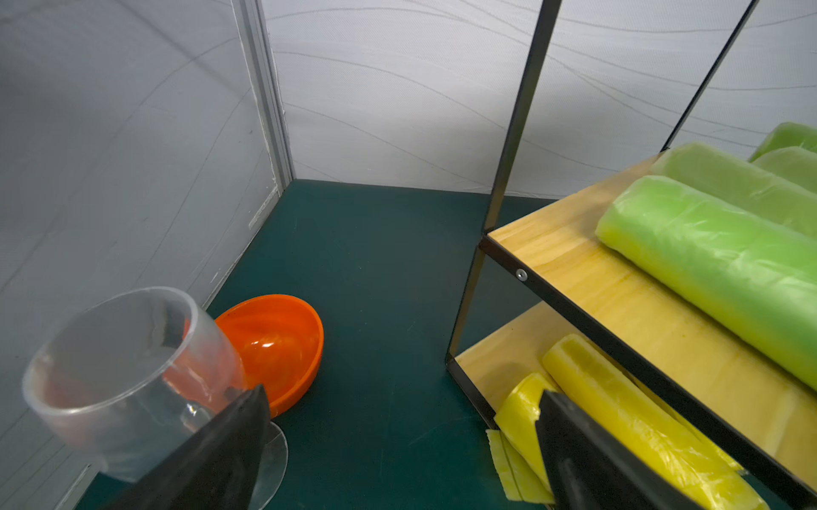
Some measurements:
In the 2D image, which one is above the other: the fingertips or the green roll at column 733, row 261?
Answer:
the green roll at column 733, row 261
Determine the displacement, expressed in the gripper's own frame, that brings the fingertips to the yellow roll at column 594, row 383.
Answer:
15.9 cm right, then 11.6 cm down, then 10.2 cm forward
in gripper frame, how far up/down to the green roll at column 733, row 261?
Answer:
2.4 cm up
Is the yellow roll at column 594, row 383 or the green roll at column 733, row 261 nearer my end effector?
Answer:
green roll
